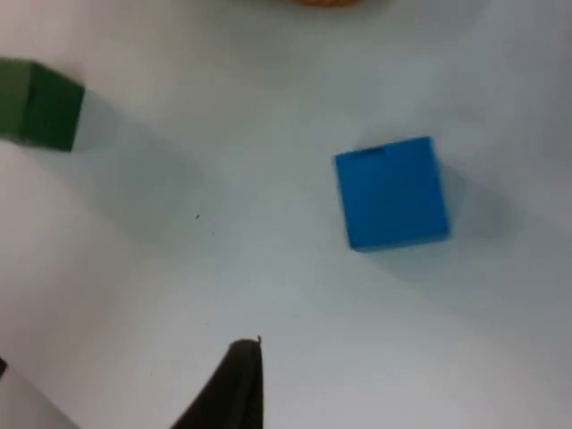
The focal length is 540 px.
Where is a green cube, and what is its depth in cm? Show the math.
Pixel: (40, 103)
Endpoints: (31, 146), (44, 65)
Apparent size = √((44 − 31)² + (146 − 65)²) = 82 px
Real size ≈ 5.1 cm
Depth = focal length × real size ÷ apparent size = 540 × 5.1 ÷ 82 = 33.6 cm
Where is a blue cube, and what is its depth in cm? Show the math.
Pixel: (391, 191)
Endpoints: (382, 146), (401, 246)
Apparent size = √((401 − 382)² + (246 − 146)²) = 102 px
Real size ≈ 5.1 cm
Depth = focal length × real size ÷ apparent size = 540 × 5.1 ÷ 102 = 27.0 cm
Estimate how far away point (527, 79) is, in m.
0.305
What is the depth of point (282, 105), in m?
0.340
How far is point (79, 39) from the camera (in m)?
0.385
